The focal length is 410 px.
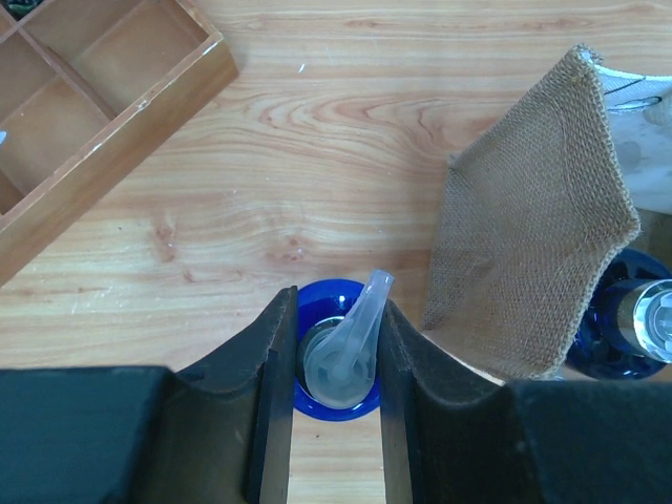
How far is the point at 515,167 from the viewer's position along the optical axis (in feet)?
0.675

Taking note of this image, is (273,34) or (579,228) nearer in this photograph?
(579,228)

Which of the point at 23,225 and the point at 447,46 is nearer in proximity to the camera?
the point at 23,225

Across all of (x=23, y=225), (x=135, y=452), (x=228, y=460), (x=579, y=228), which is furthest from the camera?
(x=23, y=225)

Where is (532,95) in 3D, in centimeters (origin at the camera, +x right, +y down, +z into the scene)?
(8.3, -7.0, 17.6)

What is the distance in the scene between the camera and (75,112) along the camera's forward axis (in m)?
0.291

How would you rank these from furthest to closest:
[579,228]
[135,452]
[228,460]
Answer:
[579,228] > [228,460] > [135,452]

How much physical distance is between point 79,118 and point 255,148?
0.128 m

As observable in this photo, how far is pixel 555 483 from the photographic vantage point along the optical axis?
29 mm

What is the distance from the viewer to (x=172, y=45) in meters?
0.295

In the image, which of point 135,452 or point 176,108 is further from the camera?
point 176,108

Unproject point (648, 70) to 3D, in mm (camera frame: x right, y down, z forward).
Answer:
(234, -141, 310)

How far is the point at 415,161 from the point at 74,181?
227 millimetres

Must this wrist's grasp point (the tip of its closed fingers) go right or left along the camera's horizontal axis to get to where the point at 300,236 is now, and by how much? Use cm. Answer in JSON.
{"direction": "left", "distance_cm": 2.9}

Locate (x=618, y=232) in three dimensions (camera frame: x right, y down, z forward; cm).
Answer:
(9.7, -0.8, 14.3)

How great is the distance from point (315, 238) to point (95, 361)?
0.583 feet

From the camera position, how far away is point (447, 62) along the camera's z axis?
305 millimetres

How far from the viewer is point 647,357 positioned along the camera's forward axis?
0.515ft

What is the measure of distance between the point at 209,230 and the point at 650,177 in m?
0.297

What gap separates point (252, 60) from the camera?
0.986 ft

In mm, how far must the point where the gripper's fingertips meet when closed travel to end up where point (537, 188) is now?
111

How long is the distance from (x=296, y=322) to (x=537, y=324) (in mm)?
109

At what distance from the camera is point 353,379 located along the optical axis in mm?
120

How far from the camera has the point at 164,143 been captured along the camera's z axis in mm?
295

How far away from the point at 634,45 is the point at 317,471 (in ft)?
1.300

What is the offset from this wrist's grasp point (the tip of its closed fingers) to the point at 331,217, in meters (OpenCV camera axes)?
(-0.007, -0.046, 0.147)

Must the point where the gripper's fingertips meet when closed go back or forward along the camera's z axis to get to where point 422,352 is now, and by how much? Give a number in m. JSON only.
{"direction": "back", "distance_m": 0.056}
